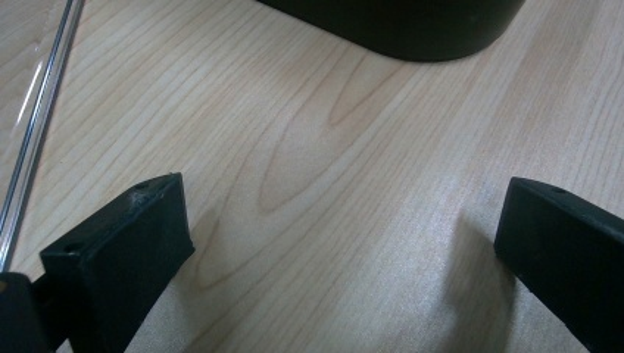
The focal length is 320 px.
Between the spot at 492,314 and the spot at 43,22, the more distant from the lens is the spot at 43,22.
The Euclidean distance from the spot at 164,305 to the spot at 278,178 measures 4.9 cm.
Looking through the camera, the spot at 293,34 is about 13.2 cm away.
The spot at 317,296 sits 8.9 cm from the camera.
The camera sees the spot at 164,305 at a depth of 8.8 cm.
